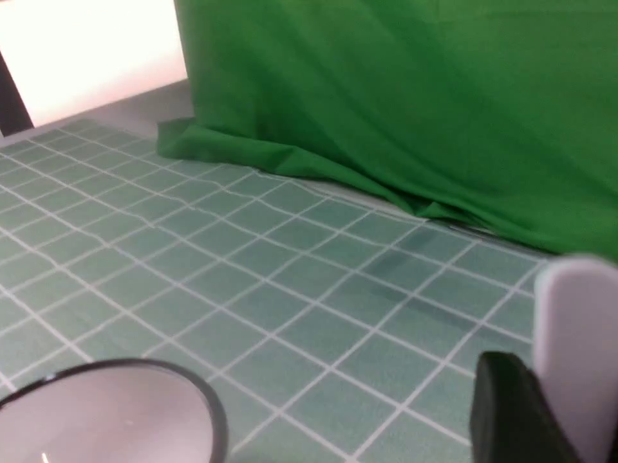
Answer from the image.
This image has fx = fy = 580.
1. From the camera, how far is the point at x=431, y=428? Report lengths in centimeters.
26.5cm
2. Now determine: the point at x=263, y=209 or the point at x=334, y=394, which is farther from the camera?
the point at x=263, y=209
3. How far are the point at x=617, y=296 and the point at x=263, y=209 from each other? Report lengths in centimeters.
39.1cm
4. Who's farther from the camera here, the point at x=617, y=296 or the point at x=456, y=26?
the point at x=456, y=26
5. Give the depth of the point at x=418, y=257 relative to the camera. Report lengths in centimeters.
38.5cm
6. what depth is the point at x=134, y=246 at
Report lengths in centimeters.
46.0cm
7. How far from the point at x=456, y=26 is the point at x=334, y=394? Report lengths in centimeters.
25.9cm
